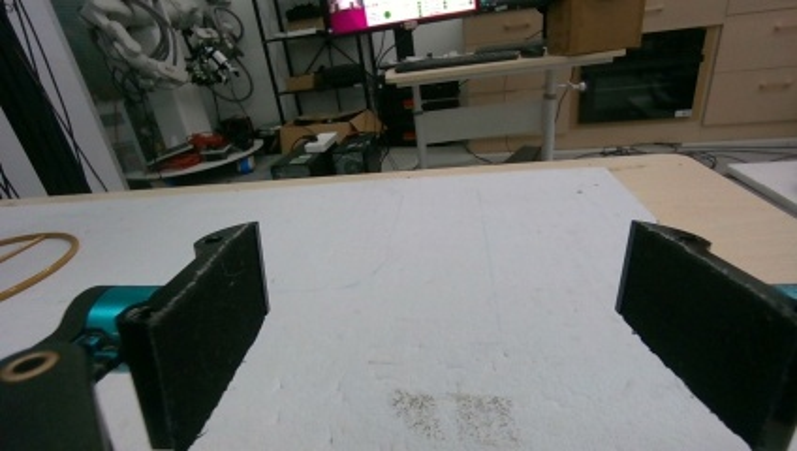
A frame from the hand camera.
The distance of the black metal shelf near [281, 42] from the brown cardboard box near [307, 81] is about 48.9 cm.
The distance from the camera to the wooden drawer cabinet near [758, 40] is 202.6 cm.
